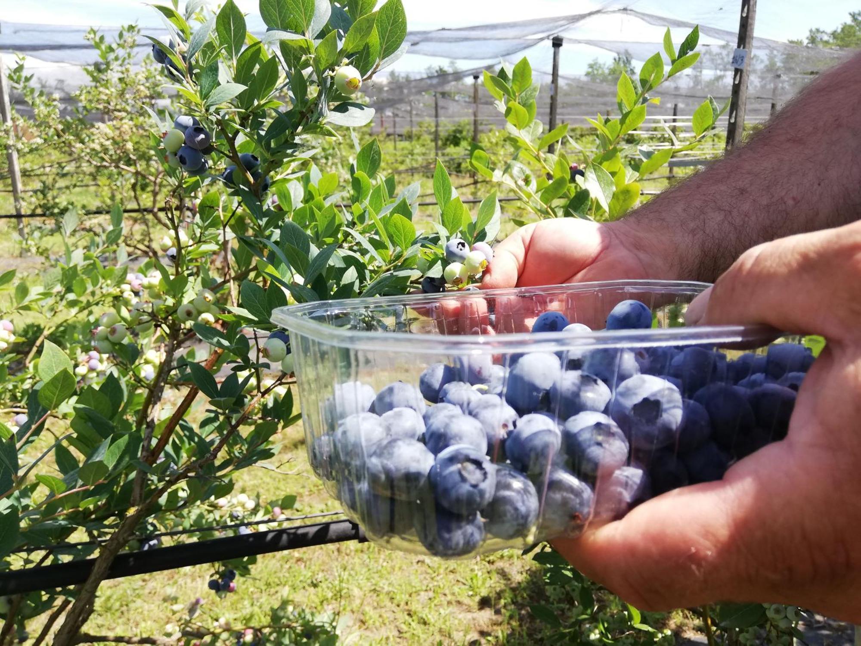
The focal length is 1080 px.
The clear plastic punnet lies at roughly 318 millimeters from the camera.
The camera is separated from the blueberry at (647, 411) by 319 millimeters.
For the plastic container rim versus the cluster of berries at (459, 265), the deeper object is the cluster of berries.
